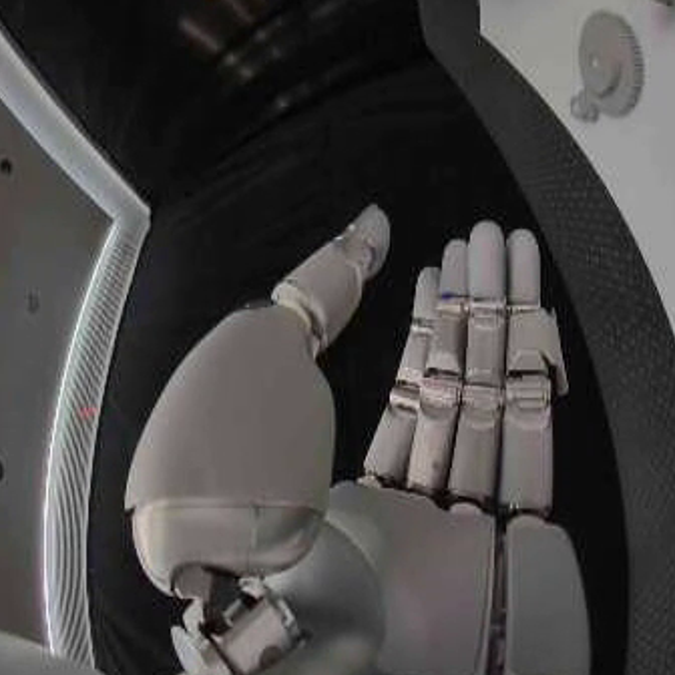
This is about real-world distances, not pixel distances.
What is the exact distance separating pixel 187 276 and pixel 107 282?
800 mm

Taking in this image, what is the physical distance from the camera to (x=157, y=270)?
1182 millimetres

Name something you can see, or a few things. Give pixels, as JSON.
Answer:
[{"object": "gear", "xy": [611, 45]}]

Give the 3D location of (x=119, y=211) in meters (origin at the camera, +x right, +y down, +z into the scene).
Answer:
(-1.378, -0.617, 1.331)

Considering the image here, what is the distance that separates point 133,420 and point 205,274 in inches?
23.42

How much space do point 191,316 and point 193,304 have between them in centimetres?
3.9

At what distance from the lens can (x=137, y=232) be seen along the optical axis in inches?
56.26

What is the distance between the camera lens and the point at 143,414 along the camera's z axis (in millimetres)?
913

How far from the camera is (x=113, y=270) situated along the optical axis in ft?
4.262

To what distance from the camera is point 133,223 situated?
140.7 centimetres

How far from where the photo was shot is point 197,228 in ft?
3.508

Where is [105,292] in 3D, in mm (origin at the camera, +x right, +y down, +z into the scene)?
(-1355, -200, 1252)

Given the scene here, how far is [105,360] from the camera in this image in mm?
1212

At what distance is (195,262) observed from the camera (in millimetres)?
994
